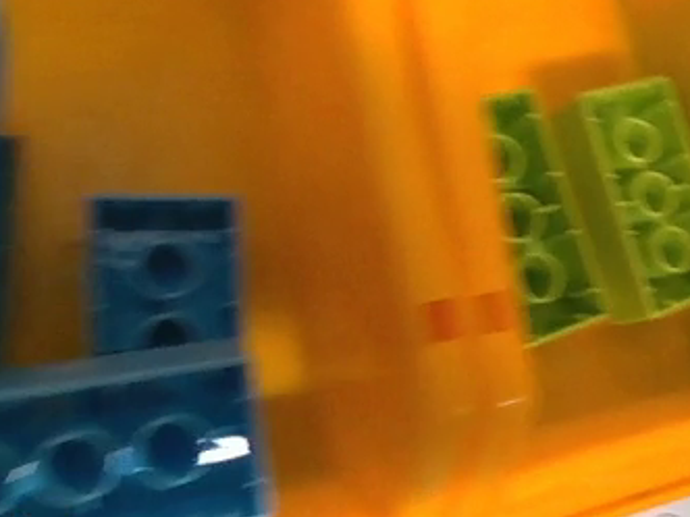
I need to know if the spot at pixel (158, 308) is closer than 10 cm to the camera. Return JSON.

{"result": false}

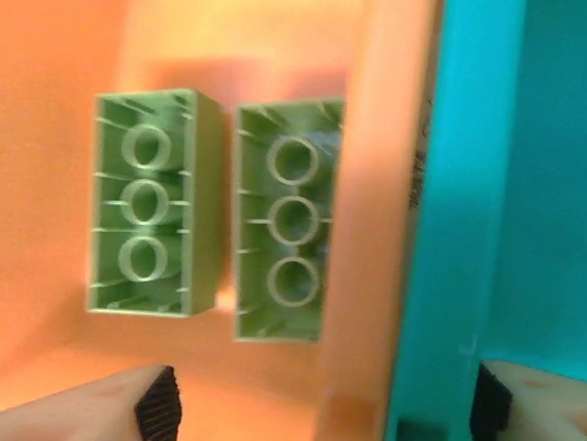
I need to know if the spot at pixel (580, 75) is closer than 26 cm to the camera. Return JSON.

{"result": true}

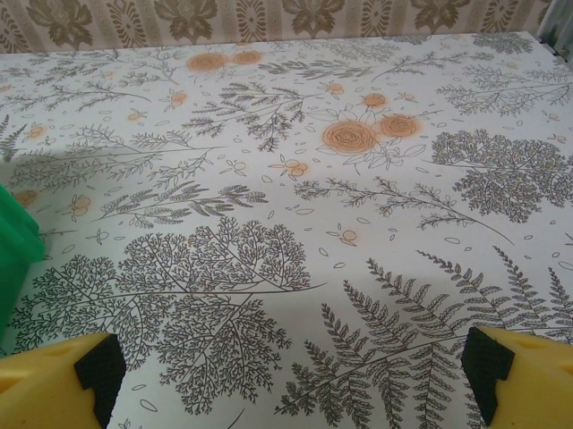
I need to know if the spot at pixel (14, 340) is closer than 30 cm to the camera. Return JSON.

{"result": true}

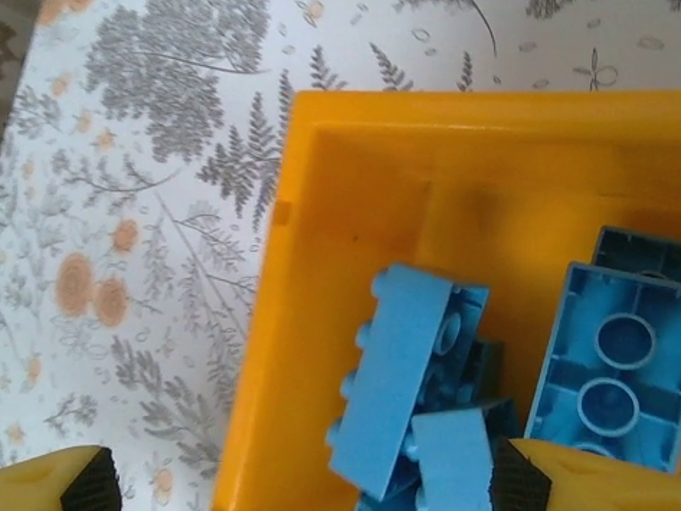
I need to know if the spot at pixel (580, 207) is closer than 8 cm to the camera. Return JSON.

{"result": false}

